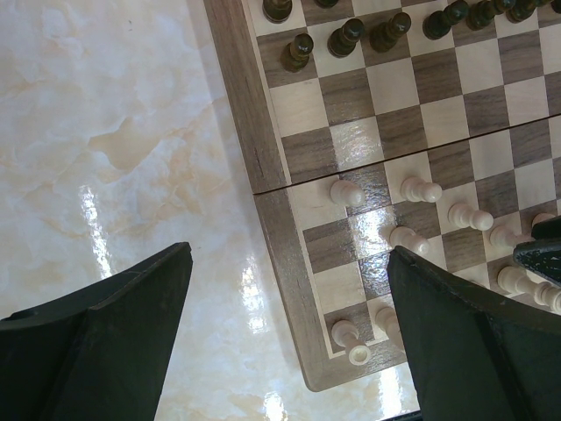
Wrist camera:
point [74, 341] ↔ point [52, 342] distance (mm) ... 7
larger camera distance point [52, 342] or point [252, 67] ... point [252, 67]
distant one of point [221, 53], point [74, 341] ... point [221, 53]
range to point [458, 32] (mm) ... 214
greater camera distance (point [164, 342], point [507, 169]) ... point [507, 169]
